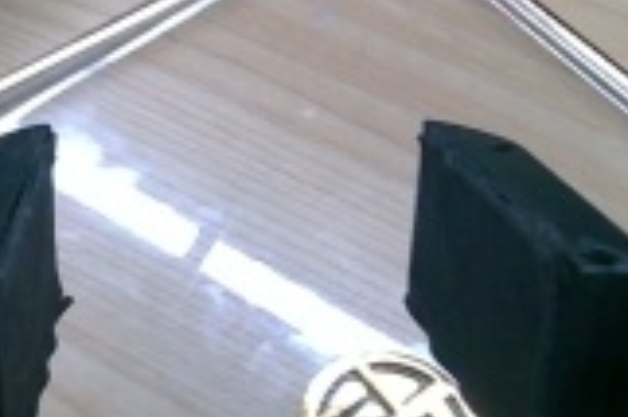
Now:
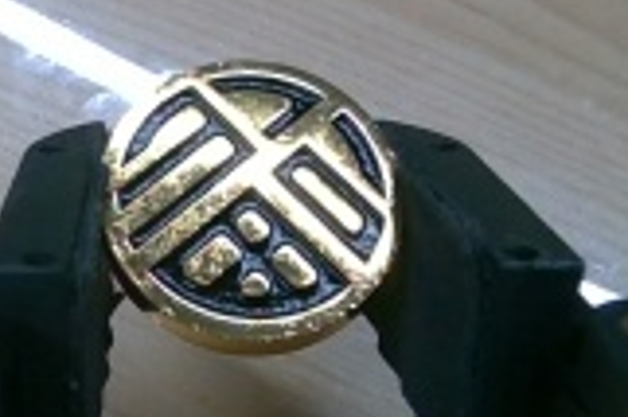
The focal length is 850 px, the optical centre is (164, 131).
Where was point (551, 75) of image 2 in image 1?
hidden
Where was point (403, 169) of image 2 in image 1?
on the gripper
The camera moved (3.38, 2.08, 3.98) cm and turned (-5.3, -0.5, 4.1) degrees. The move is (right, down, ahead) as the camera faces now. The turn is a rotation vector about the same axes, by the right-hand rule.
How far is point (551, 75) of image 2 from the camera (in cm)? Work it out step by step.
Same point in image 1: hidden, so can't triangulate
Depth by eye: about 15.5 cm
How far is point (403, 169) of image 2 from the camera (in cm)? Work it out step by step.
Same point in image 1: it moves with the camera, so can't triangulate
Depth by eye: about 9.1 cm
